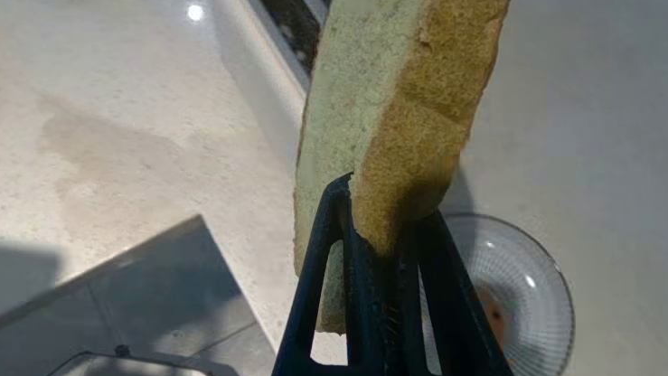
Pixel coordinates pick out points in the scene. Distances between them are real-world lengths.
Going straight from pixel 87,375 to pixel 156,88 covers 72.3 centimetres.
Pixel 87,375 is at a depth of 107.8 centimetres.
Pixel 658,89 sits 63.2 centimetres from the camera.
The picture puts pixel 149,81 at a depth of 60.5 centimetres.
